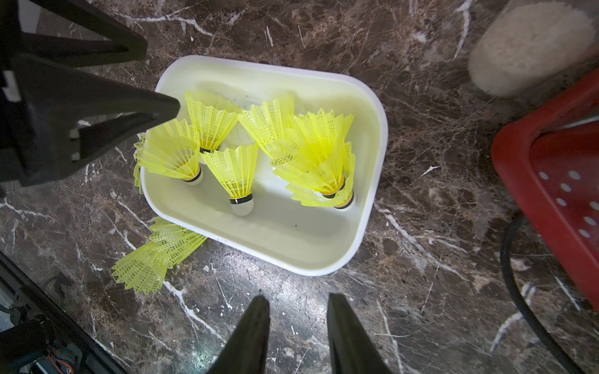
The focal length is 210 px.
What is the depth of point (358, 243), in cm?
17.0
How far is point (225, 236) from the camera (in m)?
0.21
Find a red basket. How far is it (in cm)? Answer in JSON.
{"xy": [546, 159], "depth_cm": 14.8}
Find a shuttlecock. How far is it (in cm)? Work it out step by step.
Location: (231, 165)
Opposite edges: (230, 148), (244, 215)
Span in pixels = sqrt((244 - 230)^2 + (215 - 148)^2) = 68 px
Real span ≈ 7.8 cm
Depth = focal length * real span / span in pixels = 210 * 7.8 / 68 = 24.1 cm
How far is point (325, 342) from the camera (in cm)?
24.5
